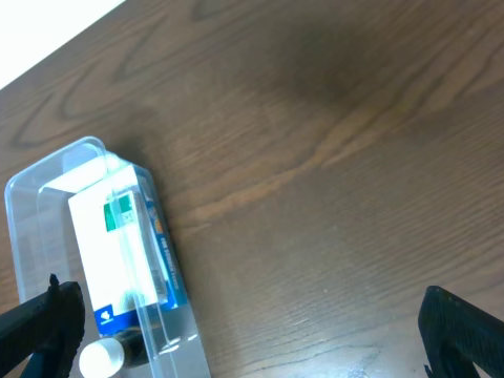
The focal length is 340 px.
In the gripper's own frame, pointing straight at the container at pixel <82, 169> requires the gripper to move down.
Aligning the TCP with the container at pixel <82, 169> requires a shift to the left.
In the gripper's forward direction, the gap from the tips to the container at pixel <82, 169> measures 0.277m.
